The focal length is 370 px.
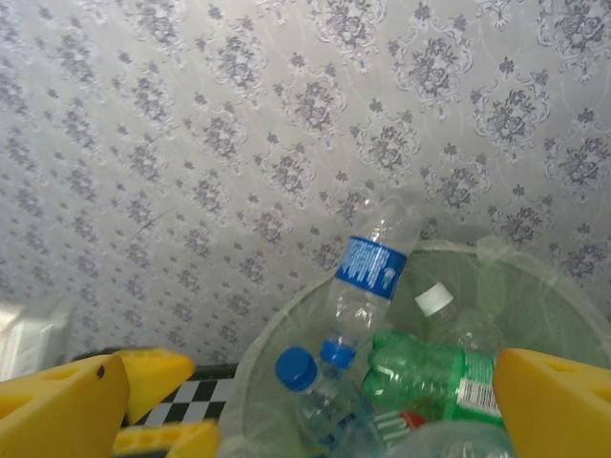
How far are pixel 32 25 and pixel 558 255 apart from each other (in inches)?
24.56

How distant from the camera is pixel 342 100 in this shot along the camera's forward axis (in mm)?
367

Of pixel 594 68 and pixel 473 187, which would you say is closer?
pixel 594 68

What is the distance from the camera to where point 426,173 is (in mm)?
395

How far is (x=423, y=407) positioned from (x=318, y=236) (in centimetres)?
24.5

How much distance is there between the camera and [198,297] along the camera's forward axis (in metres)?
0.604

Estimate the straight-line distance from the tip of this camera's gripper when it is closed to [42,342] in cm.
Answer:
17.4

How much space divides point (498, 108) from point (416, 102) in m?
0.074

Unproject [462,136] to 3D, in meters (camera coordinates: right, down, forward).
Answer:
(0.153, -0.091, 0.364)

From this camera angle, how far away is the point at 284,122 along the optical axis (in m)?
0.394

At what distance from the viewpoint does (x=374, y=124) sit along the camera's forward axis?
37.4 cm

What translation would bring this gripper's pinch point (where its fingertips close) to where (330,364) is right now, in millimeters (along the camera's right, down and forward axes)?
(20, 81, 229)

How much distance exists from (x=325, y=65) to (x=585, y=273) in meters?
0.378

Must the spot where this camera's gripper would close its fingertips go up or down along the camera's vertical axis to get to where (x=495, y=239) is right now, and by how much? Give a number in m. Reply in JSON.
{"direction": "up", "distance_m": 0.026}

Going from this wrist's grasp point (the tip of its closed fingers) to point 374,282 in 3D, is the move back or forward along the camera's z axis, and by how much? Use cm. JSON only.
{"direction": "forward", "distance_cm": 22.0}

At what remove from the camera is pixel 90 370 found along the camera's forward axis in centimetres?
8.0

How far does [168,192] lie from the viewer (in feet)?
1.587

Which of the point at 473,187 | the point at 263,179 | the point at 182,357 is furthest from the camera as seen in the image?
the point at 263,179

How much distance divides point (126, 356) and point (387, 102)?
318 mm

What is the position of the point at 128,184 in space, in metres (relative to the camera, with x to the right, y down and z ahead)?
(-0.235, -0.059, 0.490)

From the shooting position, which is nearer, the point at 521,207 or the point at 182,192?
the point at 521,207

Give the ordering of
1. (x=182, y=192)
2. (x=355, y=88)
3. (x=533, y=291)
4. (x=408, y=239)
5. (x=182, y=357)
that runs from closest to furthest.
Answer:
(x=533, y=291)
(x=182, y=357)
(x=408, y=239)
(x=355, y=88)
(x=182, y=192)

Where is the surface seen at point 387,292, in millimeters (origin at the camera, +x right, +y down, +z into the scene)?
(68, 54, 317)

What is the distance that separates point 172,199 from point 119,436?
34.2 centimetres

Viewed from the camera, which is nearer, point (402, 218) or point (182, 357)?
point (182, 357)

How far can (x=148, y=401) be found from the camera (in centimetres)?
29.2

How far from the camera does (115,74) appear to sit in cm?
40.0
